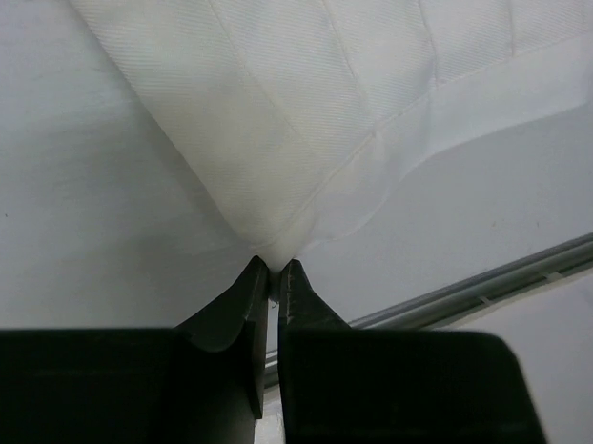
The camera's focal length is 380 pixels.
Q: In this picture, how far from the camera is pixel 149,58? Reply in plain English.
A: Along the camera's viewing axis, pixel 149,58 is 4.5 in out.
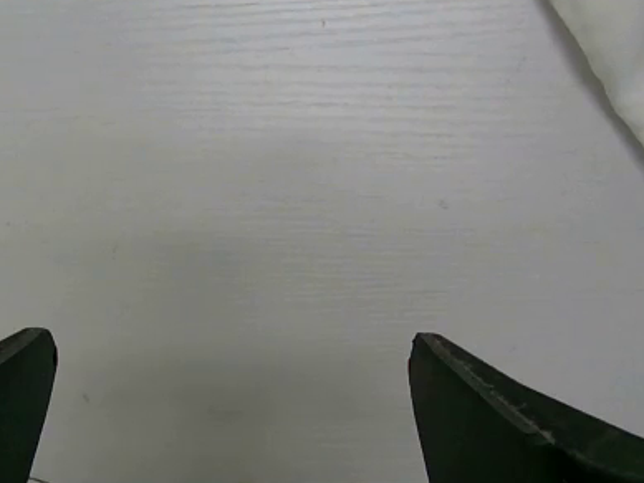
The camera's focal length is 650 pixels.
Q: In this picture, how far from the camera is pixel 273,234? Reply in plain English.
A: Along the camera's viewing axis, pixel 273,234 is 11.3 in out.
